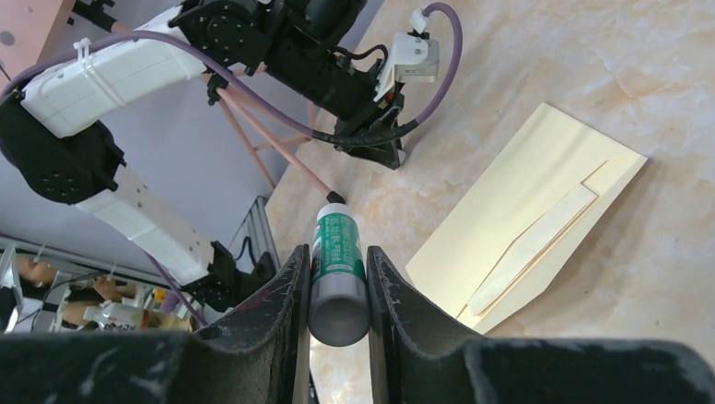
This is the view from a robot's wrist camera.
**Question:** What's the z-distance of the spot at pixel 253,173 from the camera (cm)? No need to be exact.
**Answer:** 92

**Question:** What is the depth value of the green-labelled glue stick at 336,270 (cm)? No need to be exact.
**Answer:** 13

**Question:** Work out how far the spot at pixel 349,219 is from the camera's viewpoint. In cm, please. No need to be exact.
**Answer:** 17

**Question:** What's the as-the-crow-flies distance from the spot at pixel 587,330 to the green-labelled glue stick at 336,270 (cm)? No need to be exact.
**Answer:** 23

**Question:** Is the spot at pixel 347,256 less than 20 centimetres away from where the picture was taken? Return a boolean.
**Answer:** True

